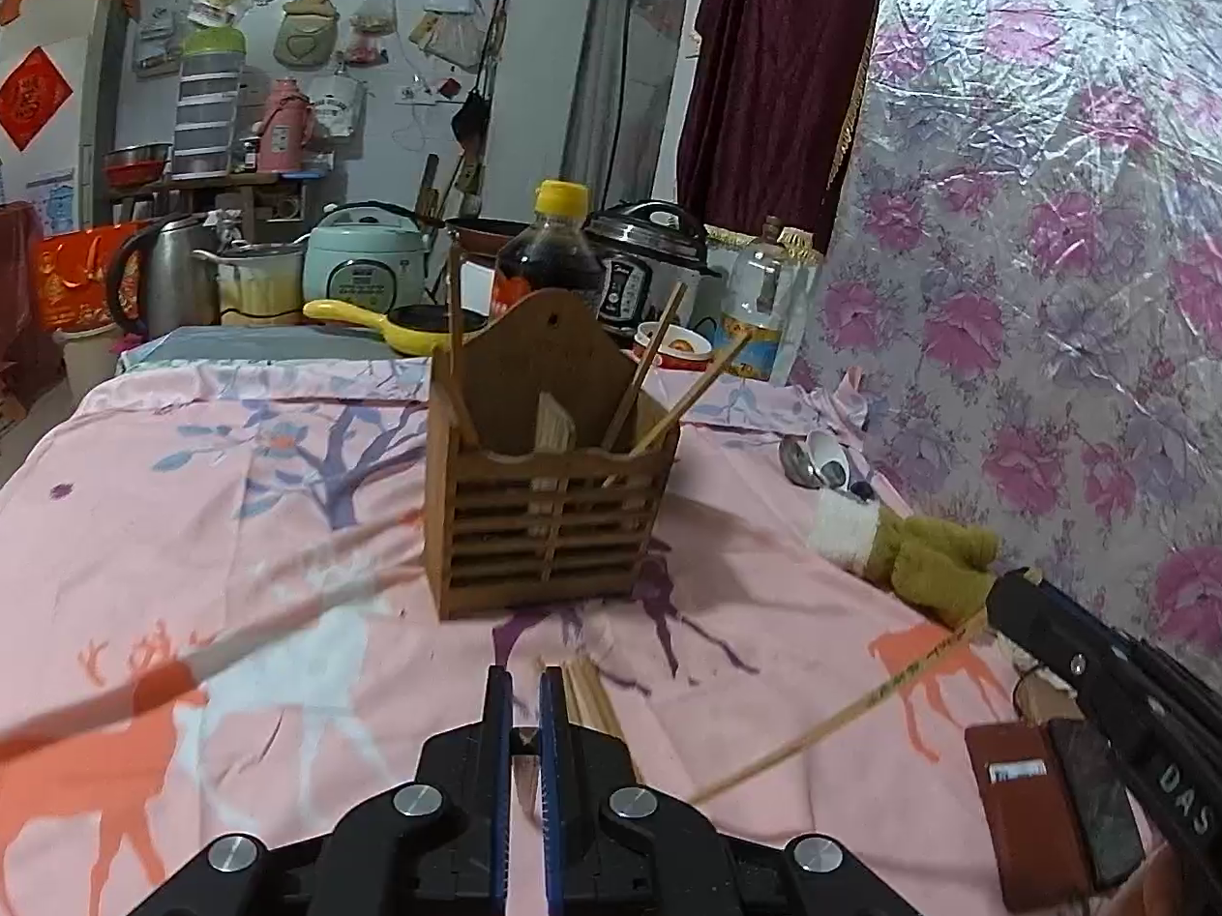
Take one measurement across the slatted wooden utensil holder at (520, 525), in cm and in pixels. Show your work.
Physical span ≈ 20.2 cm
Opposite edges: (551, 291), (551, 602)
Span in the image = 602 - 291 = 311 px
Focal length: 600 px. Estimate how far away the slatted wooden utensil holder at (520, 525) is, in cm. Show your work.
Depth = focal length * physical span / span in the image = 600 * 20.2 / 311 = 39.0 cm
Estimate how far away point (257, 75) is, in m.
1.651
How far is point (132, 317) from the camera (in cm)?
84.2
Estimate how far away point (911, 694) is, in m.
0.365
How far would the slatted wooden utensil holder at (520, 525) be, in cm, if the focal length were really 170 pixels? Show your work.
Depth = focal length * physical span / span in the image = 170 * 20.2 / 311 = 11.0 cm
